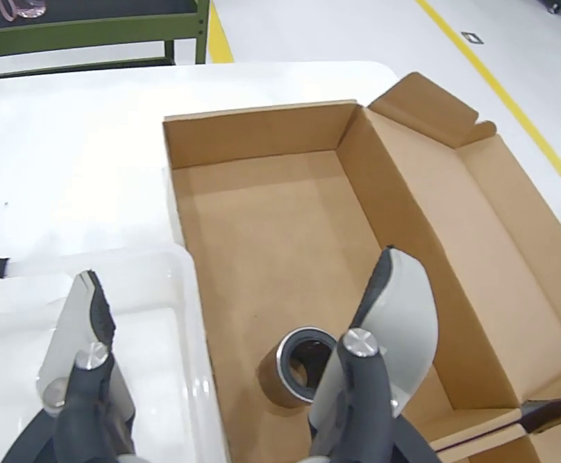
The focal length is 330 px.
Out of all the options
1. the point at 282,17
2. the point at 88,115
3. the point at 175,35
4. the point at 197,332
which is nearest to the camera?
the point at 197,332

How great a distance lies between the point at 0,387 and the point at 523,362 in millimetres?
417

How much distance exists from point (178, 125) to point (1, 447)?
306 mm

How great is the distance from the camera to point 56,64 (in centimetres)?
122.2

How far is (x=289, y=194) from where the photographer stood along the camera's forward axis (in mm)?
375

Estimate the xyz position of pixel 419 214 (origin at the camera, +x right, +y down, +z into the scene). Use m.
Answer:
(0.123, -0.015, 0.316)

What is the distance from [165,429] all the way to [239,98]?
0.392 metres

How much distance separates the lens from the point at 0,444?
8.07 inches

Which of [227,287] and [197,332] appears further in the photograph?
[227,287]

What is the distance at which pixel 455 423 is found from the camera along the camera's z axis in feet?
0.793

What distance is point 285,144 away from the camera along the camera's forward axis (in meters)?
0.391

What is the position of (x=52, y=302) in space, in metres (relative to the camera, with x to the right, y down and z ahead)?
(-0.174, 0.053, 0.229)

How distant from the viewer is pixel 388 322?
3.74 inches

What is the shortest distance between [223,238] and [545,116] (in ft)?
6.874

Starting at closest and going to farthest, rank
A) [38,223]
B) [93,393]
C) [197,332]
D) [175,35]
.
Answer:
[93,393], [197,332], [38,223], [175,35]

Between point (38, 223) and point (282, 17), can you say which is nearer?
point (38, 223)

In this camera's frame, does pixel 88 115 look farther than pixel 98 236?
Yes

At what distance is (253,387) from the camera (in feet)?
0.868

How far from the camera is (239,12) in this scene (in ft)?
5.676

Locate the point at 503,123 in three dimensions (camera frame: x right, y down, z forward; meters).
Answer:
(1.035, -0.503, 1.678)

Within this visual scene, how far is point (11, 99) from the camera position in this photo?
376mm

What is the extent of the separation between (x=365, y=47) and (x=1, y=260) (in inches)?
75.99

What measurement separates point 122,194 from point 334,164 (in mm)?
244
